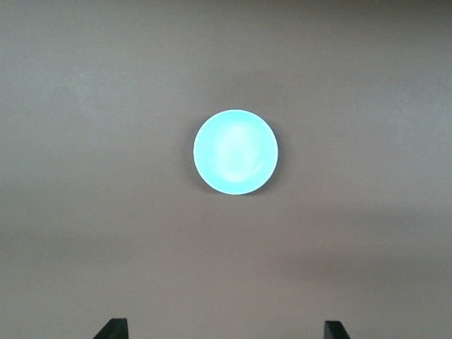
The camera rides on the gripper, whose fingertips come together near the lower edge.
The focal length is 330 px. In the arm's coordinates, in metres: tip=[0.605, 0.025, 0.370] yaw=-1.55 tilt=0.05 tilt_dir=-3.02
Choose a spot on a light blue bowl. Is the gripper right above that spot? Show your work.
Light blue bowl: pixel (235, 145)
Going straight down, the gripper lands at: (241, 205)
Error right in the picture ≈ -0.007 m
Error up in the picture ≈ 0.095 m
Picture right, in the arm's axes = (cos(yaw), sin(yaw)) = (cos(-1.55), sin(-1.55)) = (0.021, -1.000)
Picture up, in the arm's axes = (-sin(yaw), cos(yaw)) = (1.000, 0.021)
Move = error right × picture right + error up × picture up = -0.007 × (0.021, -1.000) + 0.095 × (1.000, 0.021) = (0.095, 0.009) m
Target = tip + move = (0.605, 0.025) + (0.095, 0.009) = (0.700, 0.034) m
Distance to move = √(0.095² + 0.009²) = 0.095 m
Lined up (within 0.02 m)? 0.095 ≥ 0.02, so no
